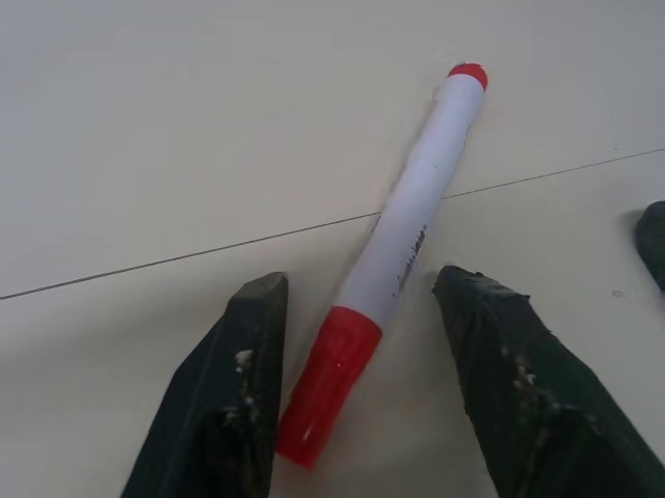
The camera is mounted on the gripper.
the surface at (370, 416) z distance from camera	0.094 meters
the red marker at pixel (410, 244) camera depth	0.104 meters
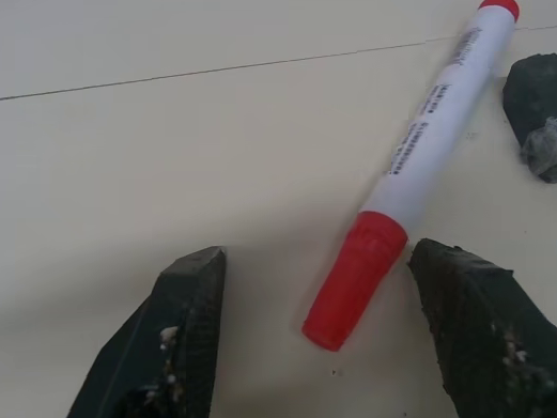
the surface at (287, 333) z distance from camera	0.099 meters
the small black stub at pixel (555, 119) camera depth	0.114 meters
